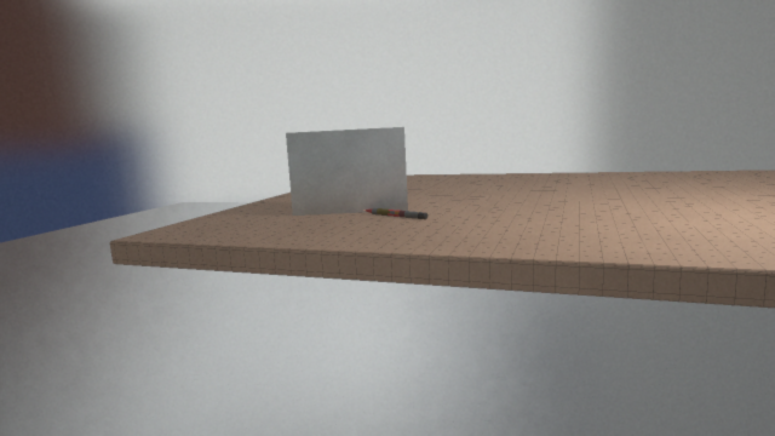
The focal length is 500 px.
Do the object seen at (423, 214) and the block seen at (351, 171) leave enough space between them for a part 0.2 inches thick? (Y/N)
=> Y.
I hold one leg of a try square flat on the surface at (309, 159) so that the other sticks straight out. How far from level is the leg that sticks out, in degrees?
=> Roughly 0°.
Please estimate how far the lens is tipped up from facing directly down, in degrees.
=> Roughly 79°.
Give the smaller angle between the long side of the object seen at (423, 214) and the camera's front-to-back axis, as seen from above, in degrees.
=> Roughly 50°.
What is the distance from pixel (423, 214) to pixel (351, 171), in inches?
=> Roughly 5.2 inches.
